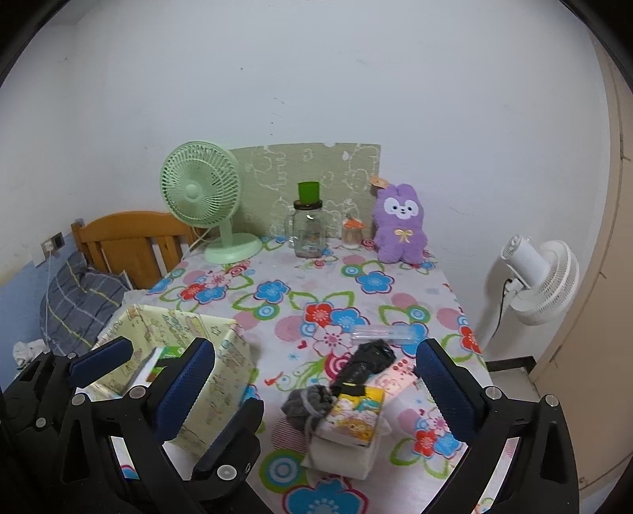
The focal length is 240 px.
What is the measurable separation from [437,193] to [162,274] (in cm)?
109.1

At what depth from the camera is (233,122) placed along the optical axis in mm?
600

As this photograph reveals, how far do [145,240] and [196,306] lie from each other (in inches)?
23.44

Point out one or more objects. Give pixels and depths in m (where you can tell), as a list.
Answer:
- pale yellow fabric box [227,382]: 0.247 m
- small jar [351,233]: 0.643 m
- purple plush rabbit [400,231]: 0.568 m
- white floor fan [541,280]
- yellow tissue pack [358,415]: 0.219 m
- white folded cloth [344,454]: 0.202 m

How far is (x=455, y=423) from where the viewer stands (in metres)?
0.064

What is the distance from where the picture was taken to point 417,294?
476 millimetres

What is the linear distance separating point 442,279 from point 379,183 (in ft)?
1.005

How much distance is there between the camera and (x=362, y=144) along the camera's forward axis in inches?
23.48

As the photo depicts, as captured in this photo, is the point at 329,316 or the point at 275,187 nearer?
the point at 329,316

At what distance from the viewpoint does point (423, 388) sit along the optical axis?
0.288 meters

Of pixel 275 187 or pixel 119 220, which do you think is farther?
pixel 119 220

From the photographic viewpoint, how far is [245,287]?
52.2 cm

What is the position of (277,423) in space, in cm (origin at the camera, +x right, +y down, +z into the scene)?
(-4.5, 18.9, 25.8)

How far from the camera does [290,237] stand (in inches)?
29.63

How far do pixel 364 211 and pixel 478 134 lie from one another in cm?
44.2

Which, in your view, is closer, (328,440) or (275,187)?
(328,440)

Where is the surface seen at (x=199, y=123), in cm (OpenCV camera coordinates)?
(-36.1, -46.5, 60.4)

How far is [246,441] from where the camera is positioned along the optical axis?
7.7 centimetres
